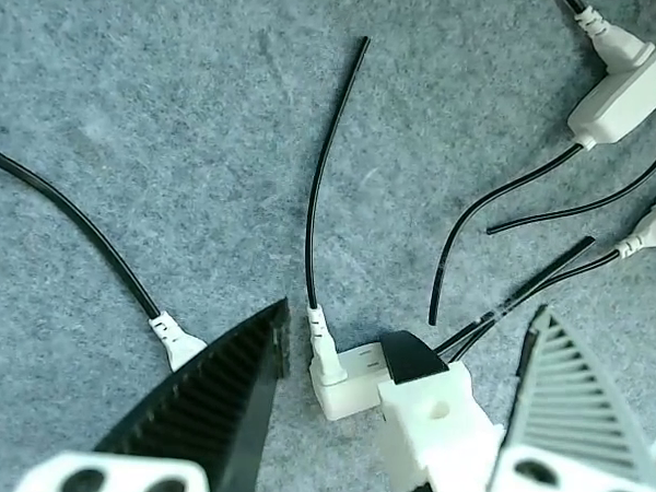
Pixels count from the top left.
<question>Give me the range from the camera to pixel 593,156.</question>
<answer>Maybe 28.0 centimeters.</answer>
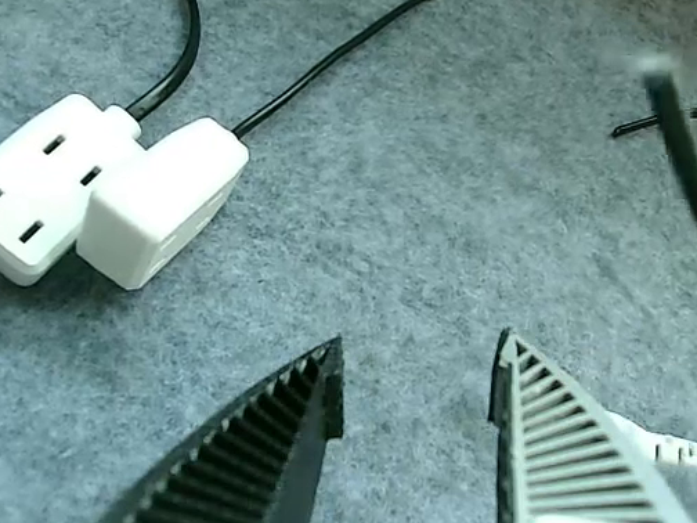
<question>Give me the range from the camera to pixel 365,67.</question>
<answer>Maybe 24.4 centimeters.</answer>
